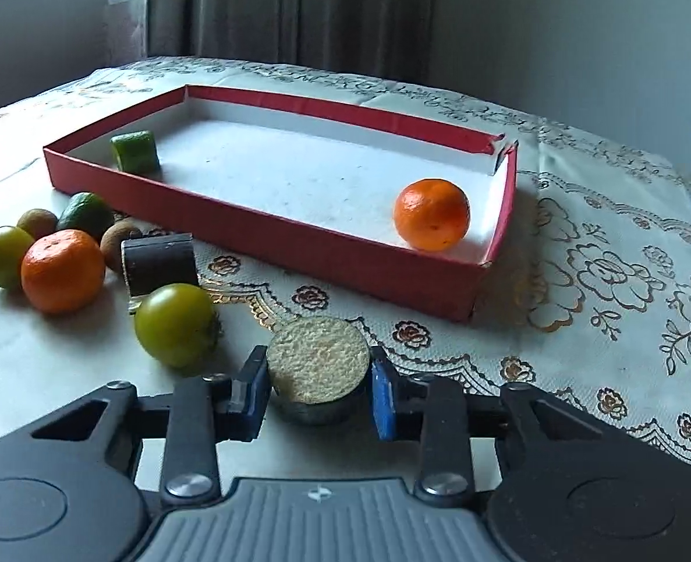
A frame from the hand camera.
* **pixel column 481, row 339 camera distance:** 200 mm.
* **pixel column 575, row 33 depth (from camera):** 862 mm.
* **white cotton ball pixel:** No white cotton ball in this image.
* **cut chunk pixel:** column 319, row 373
